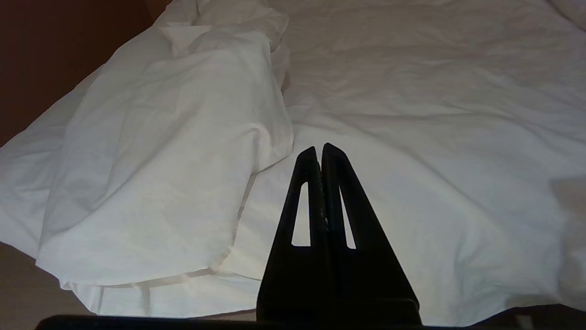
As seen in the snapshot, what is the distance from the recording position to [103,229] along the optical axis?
34.2cm

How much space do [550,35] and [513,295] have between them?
0.501m

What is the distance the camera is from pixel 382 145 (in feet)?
1.290

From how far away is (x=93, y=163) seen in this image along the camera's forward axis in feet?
1.293

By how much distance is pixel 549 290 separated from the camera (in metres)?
0.391

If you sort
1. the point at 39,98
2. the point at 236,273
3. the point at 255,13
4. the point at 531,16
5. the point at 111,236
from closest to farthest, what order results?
the point at 111,236 < the point at 236,273 < the point at 255,13 < the point at 531,16 < the point at 39,98

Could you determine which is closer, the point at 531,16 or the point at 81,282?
the point at 81,282

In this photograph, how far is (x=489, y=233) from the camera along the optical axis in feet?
1.191

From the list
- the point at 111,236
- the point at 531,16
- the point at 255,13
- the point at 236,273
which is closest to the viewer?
the point at 111,236

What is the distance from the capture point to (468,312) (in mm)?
413

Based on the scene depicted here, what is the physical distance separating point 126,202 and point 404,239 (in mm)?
336

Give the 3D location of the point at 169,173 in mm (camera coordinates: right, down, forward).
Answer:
(-145, 6, 337)

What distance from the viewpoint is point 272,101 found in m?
0.364

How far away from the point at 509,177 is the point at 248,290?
0.384 meters

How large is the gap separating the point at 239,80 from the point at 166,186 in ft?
0.487

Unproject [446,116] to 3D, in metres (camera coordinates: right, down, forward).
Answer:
(0.217, -0.075, 0.429)

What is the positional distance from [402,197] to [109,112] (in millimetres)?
426

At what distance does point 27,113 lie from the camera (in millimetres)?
1115

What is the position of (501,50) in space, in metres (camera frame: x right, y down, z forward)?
(0.392, -0.224, 0.566)

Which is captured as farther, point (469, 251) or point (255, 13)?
point (255, 13)

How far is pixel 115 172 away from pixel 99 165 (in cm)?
4.9

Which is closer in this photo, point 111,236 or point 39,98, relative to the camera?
point 111,236

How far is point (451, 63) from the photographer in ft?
1.738
